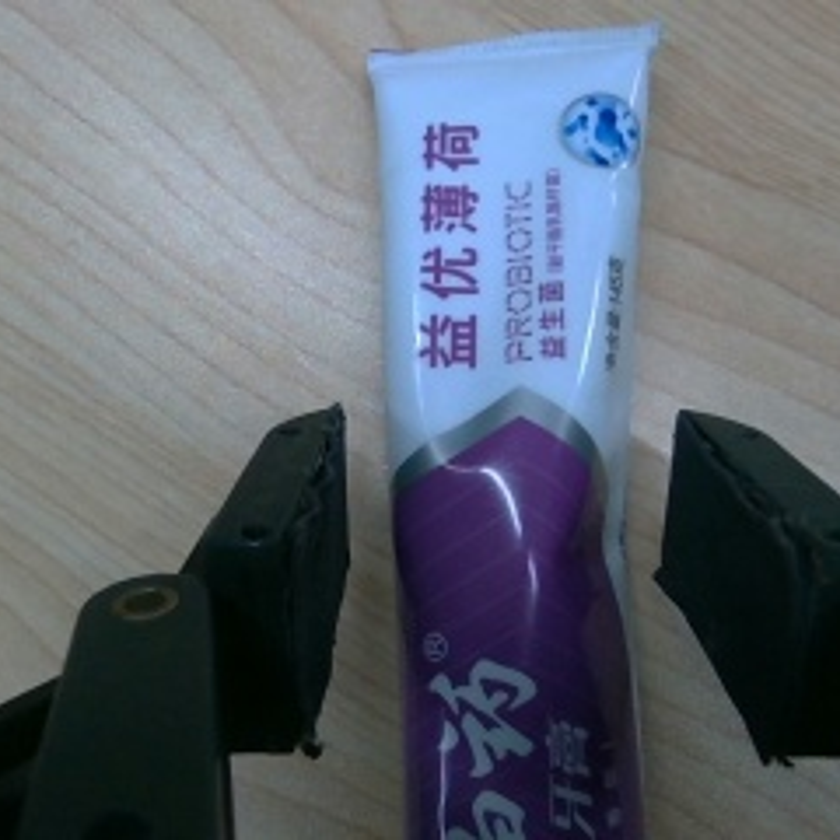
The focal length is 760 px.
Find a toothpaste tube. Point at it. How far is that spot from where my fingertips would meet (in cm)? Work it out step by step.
Where the fingertips would meet: pixel (503, 463), depth ≈ 11.2 cm
Toothpaste tube: pixel (509, 113), depth ≈ 11.2 cm
Forward = object depth - fingertip depth = 11.2 - 11.2 = 0.0 cm
Right of the fingertips ≈ 0.1 cm
Down from the fingertips ≈ -5.1 cm
Straight-line distance = √(forward² + right² + down²) = √(0.0² + 0.1² + (-5.1)²) = 5.1 cm
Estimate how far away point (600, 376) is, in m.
0.10
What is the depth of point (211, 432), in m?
0.12
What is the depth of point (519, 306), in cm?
10.4
